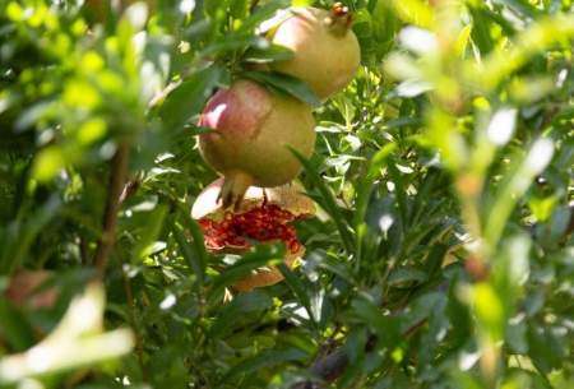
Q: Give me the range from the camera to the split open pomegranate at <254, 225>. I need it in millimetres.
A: Estimated at 1301 millimetres.
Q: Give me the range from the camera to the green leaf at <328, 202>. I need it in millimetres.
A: Estimated at 1065 millimetres.
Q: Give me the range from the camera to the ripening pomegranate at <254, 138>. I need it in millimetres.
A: Estimated at 1118 millimetres.
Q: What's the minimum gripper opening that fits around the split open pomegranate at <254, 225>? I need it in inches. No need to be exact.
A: The split open pomegranate at <254, 225>: about 3 inches.
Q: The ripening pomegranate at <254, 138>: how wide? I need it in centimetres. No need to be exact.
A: 8 centimetres wide.
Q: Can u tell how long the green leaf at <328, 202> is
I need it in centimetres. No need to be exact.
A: Probably 7 centimetres.
